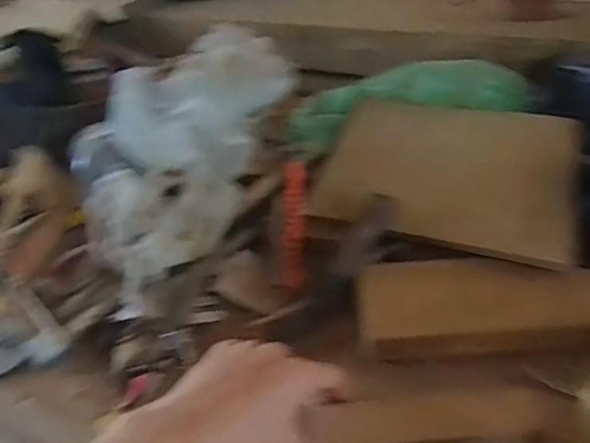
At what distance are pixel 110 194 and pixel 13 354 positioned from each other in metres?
0.208

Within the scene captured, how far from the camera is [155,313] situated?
541mm

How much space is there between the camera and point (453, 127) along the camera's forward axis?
0.723 metres

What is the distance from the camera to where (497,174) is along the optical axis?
2.246 feet

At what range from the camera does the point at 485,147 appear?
70.0cm

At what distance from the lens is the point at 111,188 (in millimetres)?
600

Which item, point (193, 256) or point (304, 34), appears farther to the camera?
point (304, 34)

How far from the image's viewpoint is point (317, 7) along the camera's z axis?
1.266 metres

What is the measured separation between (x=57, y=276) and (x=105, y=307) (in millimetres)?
93

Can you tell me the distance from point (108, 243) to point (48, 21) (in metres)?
1.479

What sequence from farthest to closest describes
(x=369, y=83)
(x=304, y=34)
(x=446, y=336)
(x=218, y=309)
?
(x=304, y=34), (x=369, y=83), (x=218, y=309), (x=446, y=336)

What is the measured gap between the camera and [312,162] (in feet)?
2.411

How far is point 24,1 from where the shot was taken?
64.41 inches

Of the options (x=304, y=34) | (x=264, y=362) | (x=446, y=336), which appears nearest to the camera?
(x=264, y=362)

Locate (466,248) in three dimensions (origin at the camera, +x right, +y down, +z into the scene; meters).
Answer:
(0.206, 0.033, 0.603)

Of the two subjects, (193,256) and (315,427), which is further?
(193,256)

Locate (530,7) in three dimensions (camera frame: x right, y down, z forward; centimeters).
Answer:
(50.2, -45.6, 107.1)

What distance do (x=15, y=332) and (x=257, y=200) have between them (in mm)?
333

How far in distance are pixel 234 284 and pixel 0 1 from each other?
1.519 metres

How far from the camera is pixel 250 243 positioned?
66.4cm

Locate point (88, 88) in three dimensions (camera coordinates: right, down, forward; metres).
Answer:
(-0.427, -0.275, 1.042)

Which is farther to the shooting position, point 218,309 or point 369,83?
point 369,83

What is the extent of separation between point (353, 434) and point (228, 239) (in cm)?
32.7
